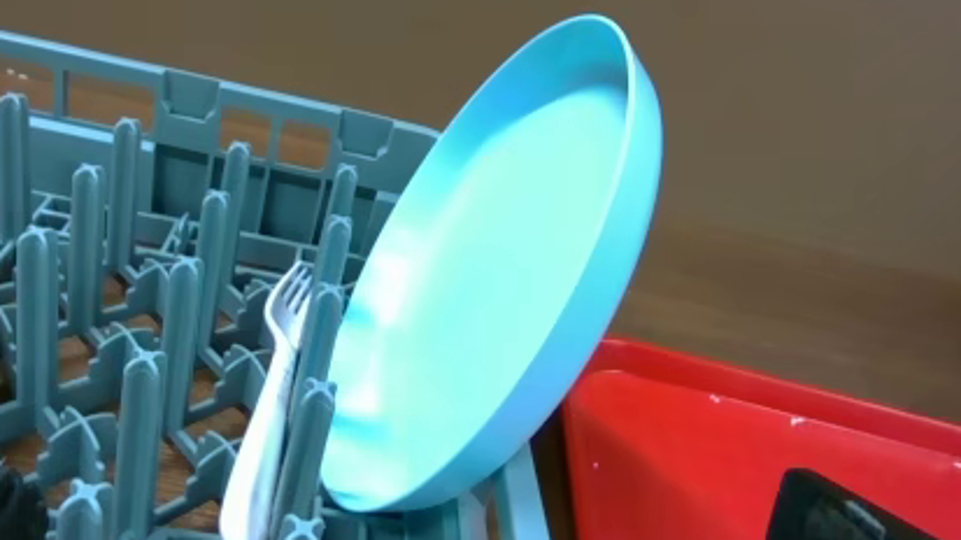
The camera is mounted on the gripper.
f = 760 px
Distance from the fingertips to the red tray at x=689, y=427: 34.8 cm.
